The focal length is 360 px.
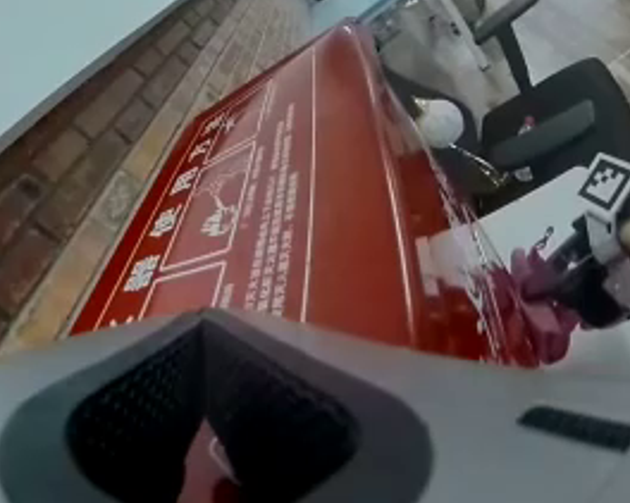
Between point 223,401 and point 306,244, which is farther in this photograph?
point 306,244

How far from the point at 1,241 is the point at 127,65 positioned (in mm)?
464

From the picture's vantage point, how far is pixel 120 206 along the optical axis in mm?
500

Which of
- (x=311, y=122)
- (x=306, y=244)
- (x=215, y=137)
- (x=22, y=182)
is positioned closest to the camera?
(x=306, y=244)

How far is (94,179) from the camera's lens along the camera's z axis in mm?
469

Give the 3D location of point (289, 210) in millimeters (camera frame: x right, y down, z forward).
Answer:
(-11, -18, 162)

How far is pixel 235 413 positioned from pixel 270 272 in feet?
0.197

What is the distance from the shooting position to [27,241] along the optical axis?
359mm

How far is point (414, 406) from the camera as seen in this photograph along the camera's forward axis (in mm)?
74

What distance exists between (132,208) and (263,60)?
3.121 ft

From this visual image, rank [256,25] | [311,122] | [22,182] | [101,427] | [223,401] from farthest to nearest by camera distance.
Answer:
1. [256,25]
2. [22,182]
3. [311,122]
4. [223,401]
5. [101,427]

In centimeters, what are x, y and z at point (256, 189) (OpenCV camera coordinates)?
(-2.9, -3.1, 18.1)

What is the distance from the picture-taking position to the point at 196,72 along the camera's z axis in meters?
0.804

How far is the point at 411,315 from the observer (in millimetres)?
133

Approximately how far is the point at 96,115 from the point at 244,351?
1.914ft

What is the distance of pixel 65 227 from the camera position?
0.412m

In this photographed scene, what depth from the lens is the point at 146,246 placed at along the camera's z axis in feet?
0.658

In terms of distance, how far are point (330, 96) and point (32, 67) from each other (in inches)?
13.50

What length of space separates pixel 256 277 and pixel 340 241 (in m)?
0.037

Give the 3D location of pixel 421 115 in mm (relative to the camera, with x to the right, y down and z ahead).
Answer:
(326, -376, 1035)

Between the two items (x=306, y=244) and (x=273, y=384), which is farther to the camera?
(x=306, y=244)

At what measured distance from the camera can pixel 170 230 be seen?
7.78 inches

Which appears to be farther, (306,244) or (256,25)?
(256,25)
